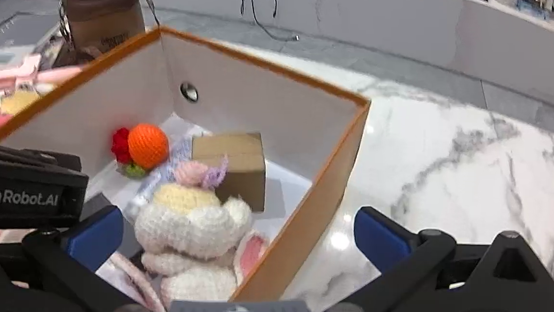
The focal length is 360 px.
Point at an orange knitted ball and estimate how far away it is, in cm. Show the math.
Location: (148, 142)
Opposite edges: (135, 126), (159, 163)
Span in the image = sqrt((159 - 135)^2 + (163 - 126)^2) = 44 px
True span ≈ 4.1 cm
Depth = focal length * true span / span in the image = 360 * 4.1 / 44 = 33.5 cm
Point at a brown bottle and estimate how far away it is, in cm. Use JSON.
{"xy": [102, 9], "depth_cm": 43.0}
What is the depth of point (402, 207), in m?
0.317
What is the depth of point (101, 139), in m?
0.331
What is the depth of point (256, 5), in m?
1.415
